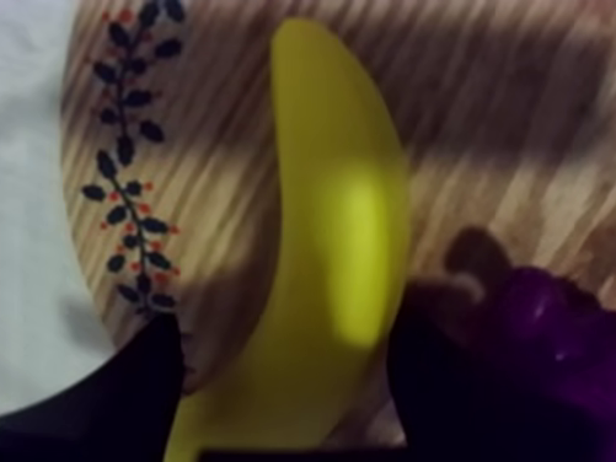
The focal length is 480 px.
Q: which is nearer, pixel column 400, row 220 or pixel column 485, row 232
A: Pixel column 400, row 220
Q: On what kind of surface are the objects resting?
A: They are resting on a rounded surface with a wood-grain appearance, which lies on a whitish background.
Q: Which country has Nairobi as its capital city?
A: Nairobi is the capital city of Kenya.
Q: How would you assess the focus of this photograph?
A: The photograph is somewhat blurry, with soft edges throughout.
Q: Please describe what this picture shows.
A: A plain yellow banana, apparently artificial, lies between dark gripper fingers on a wood-patterned surface decorated with dark leaves and red berries, with a shiny purple object at the right.
